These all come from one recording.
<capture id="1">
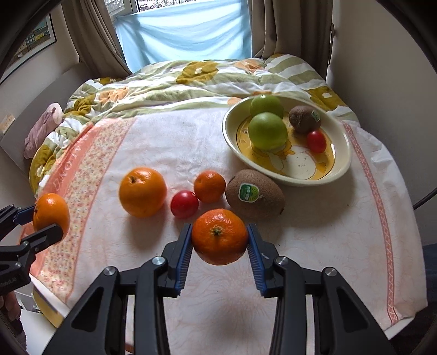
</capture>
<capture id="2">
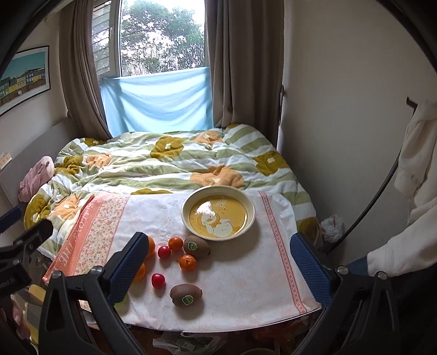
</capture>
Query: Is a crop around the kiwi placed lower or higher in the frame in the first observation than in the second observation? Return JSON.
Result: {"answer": "higher"}
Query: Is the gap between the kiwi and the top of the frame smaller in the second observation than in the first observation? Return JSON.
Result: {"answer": "no"}
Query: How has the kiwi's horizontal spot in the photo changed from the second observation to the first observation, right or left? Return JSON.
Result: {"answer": "right"}
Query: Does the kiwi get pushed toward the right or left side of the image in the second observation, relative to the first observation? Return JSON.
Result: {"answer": "left"}
